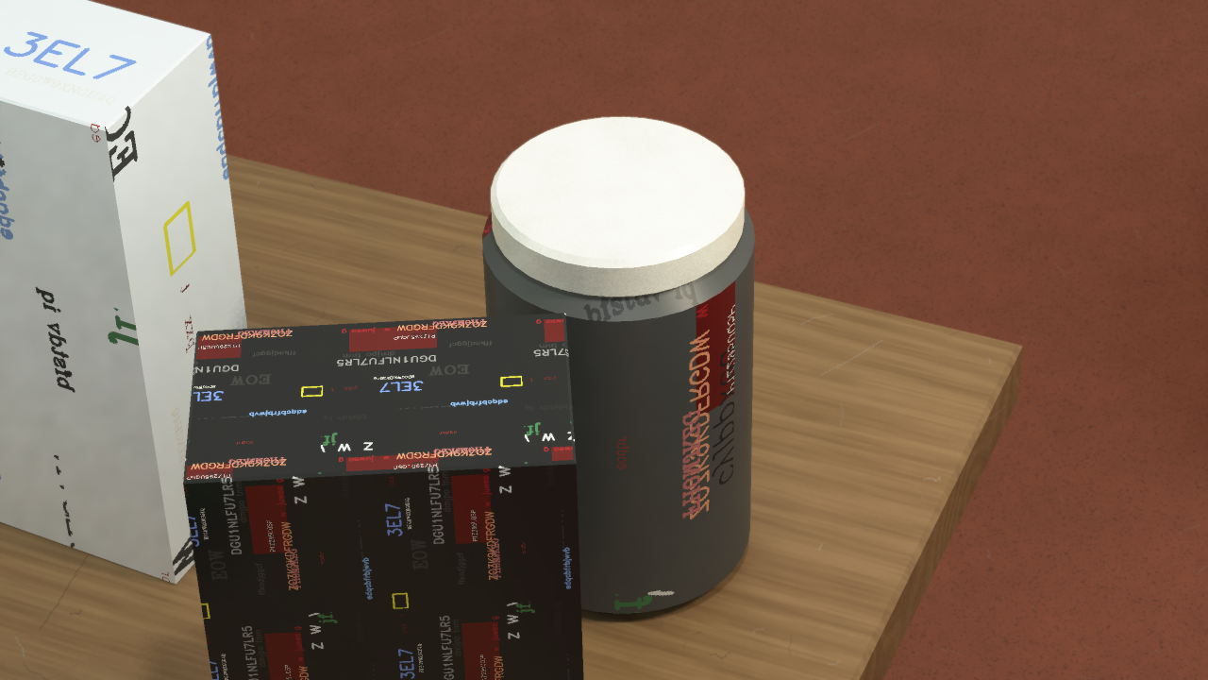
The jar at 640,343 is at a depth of 0.90 meters.
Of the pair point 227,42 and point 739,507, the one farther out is point 227,42.
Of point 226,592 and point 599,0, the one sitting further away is point 599,0.
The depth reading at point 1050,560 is 1.90 meters.
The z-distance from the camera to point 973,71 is 2.35 meters.
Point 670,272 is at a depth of 0.89 meters.
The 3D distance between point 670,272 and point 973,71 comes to 1.50 meters.
